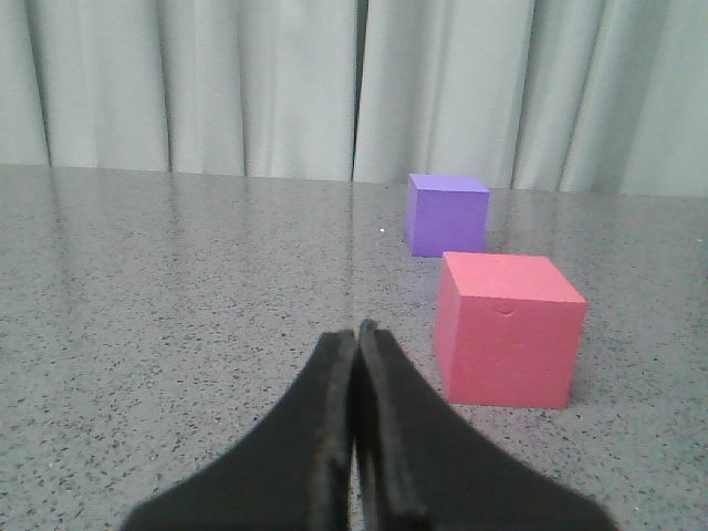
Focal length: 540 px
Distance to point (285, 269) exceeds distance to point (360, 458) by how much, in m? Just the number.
0.327

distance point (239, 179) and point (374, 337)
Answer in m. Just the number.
0.616

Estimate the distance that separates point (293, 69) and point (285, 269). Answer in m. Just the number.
0.339

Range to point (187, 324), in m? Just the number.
0.339

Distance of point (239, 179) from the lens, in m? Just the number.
0.703

